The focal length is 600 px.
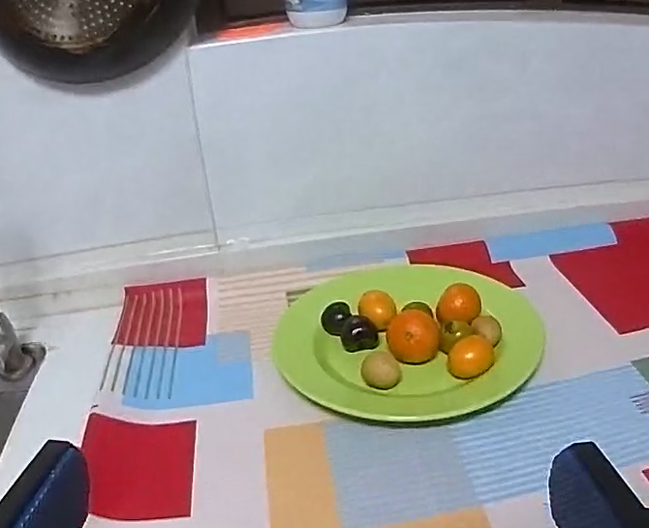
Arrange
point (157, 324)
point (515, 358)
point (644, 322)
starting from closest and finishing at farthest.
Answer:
1. point (515, 358)
2. point (644, 322)
3. point (157, 324)

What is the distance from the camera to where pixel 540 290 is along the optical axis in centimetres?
54.3

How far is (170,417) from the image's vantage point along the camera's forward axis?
42.8 centimetres

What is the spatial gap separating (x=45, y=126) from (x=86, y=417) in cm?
28.2

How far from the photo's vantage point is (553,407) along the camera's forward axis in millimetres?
396

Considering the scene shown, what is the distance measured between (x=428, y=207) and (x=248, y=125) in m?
0.20

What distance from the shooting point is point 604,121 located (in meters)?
0.59

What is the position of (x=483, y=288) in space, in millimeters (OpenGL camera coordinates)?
(143, -21, -521)

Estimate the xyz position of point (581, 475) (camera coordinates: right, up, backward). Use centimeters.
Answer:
(4.8, -3.9, -9.8)

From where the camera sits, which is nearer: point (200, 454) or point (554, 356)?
point (200, 454)

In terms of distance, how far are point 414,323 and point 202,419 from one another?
0.570 ft

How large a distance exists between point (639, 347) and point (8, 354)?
0.56 metres

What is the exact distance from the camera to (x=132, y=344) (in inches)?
20.00

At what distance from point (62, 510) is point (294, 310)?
42.2cm

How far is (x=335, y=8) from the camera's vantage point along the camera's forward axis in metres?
0.52

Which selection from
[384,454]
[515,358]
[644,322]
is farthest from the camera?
[644,322]

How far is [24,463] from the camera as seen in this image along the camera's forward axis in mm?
384

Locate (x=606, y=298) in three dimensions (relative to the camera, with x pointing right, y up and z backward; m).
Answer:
(0.266, -0.031, -0.516)

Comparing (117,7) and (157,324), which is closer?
(117,7)

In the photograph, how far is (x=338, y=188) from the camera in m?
0.59

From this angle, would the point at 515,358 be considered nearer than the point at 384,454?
No

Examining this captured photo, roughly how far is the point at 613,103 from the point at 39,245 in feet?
2.08

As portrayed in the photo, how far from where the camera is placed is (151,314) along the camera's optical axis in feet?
1.80
